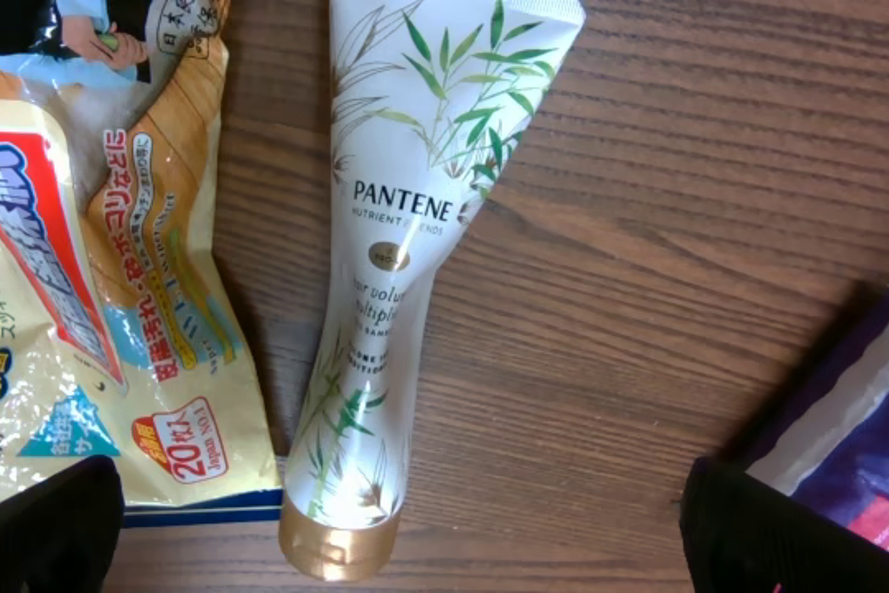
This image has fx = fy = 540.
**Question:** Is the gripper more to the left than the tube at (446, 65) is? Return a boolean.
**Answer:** true

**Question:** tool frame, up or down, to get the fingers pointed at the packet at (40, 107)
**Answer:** Shift up.

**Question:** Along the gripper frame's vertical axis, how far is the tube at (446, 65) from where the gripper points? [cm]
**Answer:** It's 6.5cm up in the gripper's frame.

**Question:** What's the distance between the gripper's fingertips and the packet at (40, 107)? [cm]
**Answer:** I estimate 12.5cm.

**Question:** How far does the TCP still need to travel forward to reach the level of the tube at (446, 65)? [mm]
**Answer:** About 95mm along the axis.

